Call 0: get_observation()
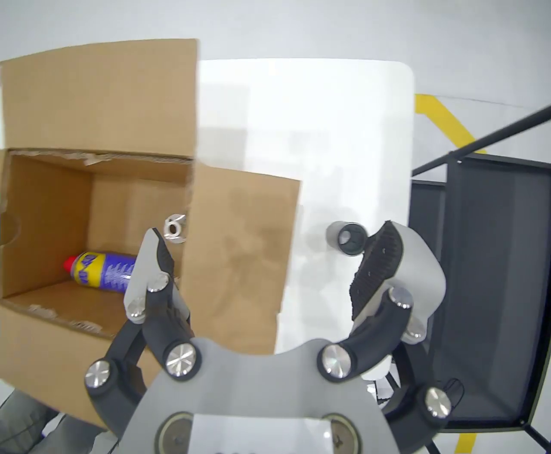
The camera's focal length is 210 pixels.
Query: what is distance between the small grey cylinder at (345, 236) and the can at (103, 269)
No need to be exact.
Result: ~411 mm
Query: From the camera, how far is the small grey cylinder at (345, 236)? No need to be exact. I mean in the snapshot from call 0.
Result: ~322 mm
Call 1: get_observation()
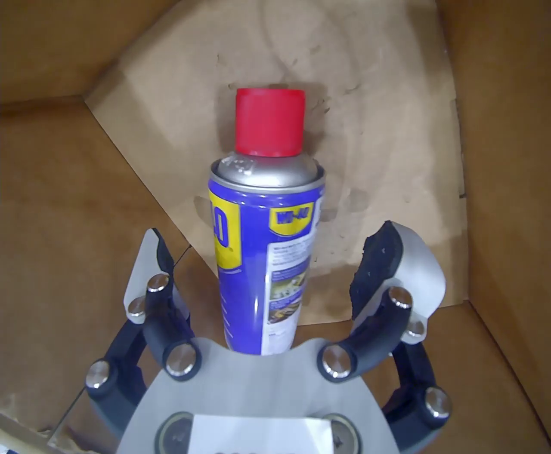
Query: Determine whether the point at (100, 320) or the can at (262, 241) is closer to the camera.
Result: the can at (262, 241)
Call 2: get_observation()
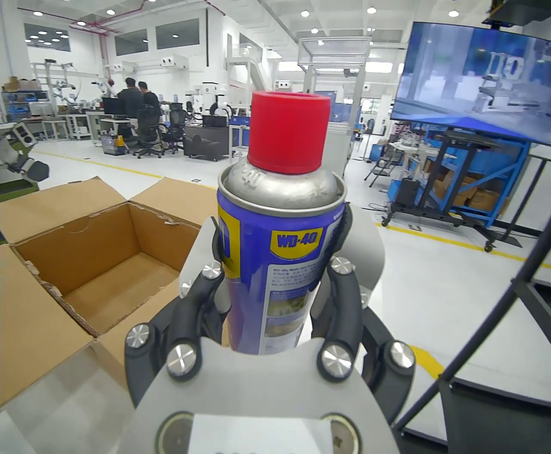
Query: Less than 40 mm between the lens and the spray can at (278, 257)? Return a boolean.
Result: false
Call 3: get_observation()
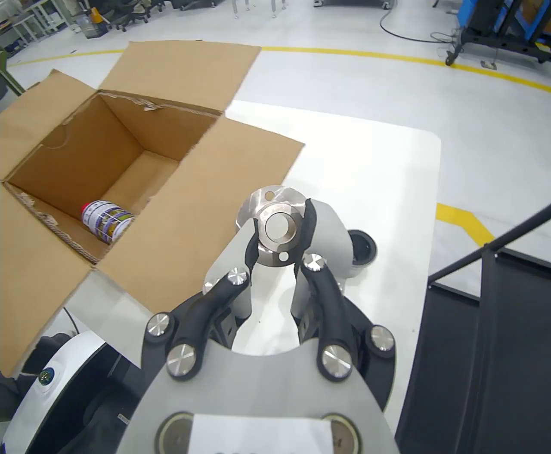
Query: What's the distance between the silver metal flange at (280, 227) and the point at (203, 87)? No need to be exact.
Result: ~281 mm
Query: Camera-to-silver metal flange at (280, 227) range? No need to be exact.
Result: ~124 mm
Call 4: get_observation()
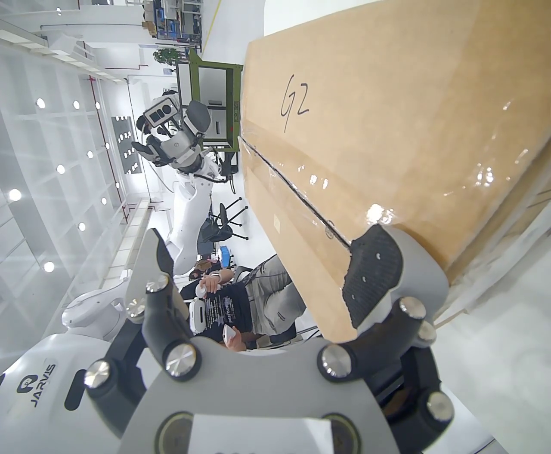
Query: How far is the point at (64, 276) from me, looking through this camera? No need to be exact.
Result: ~3969 mm
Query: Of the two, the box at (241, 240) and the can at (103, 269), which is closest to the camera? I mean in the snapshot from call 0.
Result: the box
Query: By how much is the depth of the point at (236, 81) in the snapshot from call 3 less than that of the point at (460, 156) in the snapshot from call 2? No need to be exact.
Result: 1839 mm
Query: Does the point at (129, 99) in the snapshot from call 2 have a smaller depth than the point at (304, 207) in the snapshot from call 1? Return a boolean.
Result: false
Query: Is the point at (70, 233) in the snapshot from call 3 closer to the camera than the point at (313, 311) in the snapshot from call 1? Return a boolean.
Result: false
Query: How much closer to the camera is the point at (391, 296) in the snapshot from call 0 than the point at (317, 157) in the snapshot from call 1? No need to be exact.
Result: 67 mm
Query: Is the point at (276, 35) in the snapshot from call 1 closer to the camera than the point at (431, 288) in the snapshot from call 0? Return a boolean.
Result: false
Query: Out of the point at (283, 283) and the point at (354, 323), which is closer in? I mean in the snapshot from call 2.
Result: the point at (354, 323)
